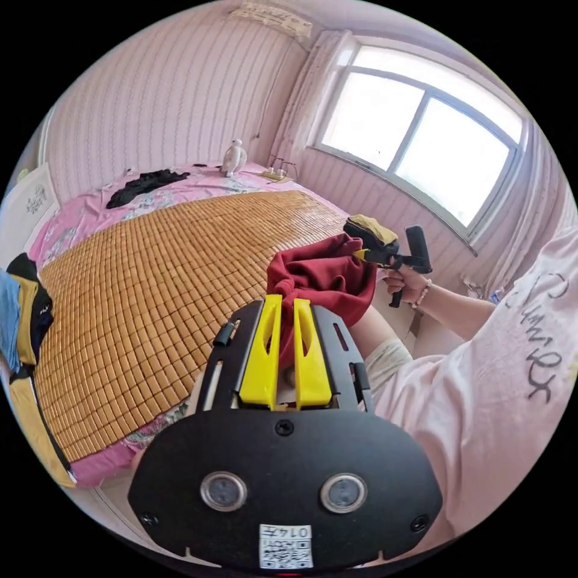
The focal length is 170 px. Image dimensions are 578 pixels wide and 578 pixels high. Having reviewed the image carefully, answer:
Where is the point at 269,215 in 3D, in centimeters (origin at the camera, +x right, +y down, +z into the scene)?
(-11.5, -44.0, 88.3)

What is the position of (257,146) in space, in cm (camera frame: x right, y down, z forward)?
(-42.3, -195.5, 169.6)

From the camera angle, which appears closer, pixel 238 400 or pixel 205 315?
pixel 238 400

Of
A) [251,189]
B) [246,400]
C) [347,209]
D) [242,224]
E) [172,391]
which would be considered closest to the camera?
[246,400]

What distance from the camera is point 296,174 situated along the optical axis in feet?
6.229

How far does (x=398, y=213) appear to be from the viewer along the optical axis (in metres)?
1.409

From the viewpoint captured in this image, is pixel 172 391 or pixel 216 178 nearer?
pixel 172 391

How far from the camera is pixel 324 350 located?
81 millimetres

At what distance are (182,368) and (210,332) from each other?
119 millimetres

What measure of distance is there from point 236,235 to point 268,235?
0.476 feet

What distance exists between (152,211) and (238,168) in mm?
860

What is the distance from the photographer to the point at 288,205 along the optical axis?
105.4cm

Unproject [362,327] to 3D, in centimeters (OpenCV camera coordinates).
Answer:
(21.5, 9.6, 47.5)

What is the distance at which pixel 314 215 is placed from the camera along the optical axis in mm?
1059

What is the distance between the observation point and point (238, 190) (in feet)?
3.358

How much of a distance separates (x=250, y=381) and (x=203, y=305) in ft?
1.491

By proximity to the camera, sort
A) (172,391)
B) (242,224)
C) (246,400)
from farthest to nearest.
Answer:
(242,224), (172,391), (246,400)

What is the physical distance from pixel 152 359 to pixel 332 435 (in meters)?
0.456

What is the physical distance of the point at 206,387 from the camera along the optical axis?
0.201 ft

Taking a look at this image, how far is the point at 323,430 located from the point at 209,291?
1.691ft

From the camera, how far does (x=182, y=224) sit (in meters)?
0.654

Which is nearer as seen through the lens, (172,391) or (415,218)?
(172,391)

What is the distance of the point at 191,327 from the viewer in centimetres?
40.6
